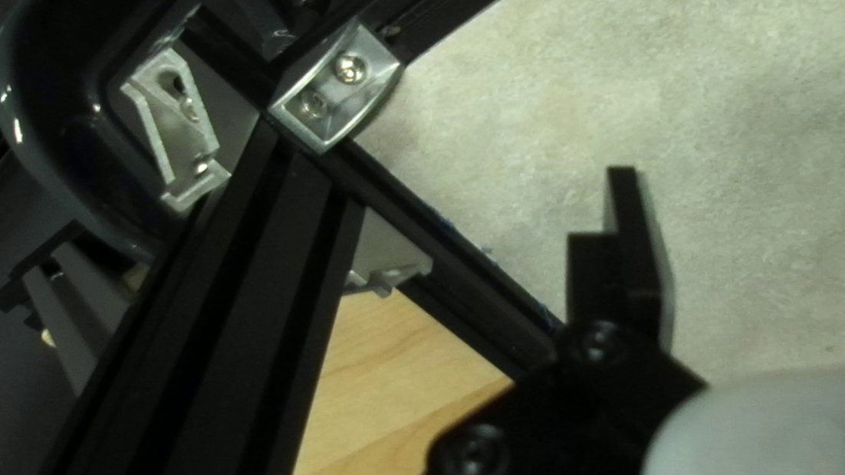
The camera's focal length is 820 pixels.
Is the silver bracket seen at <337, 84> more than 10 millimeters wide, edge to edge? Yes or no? Yes.
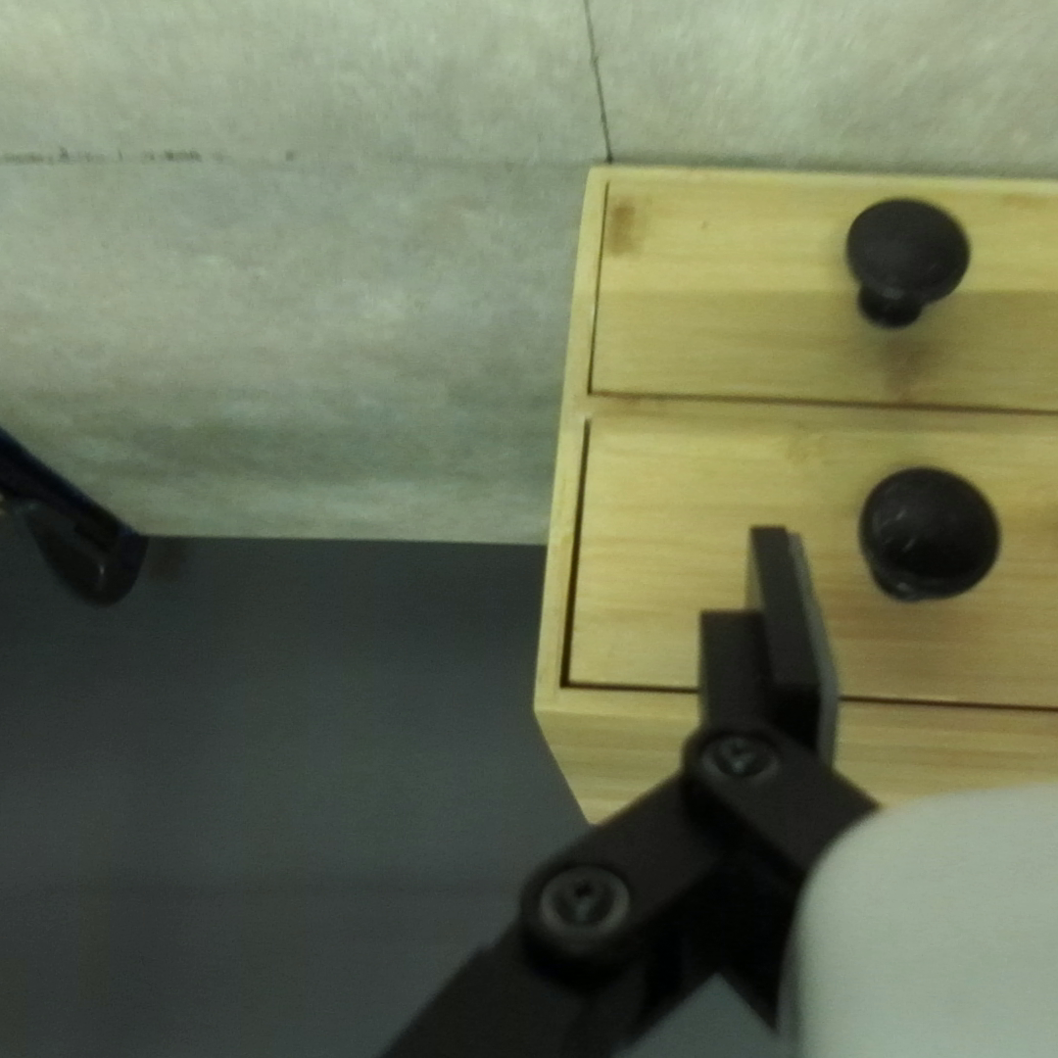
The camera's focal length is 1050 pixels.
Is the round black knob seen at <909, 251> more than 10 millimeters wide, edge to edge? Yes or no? Yes.
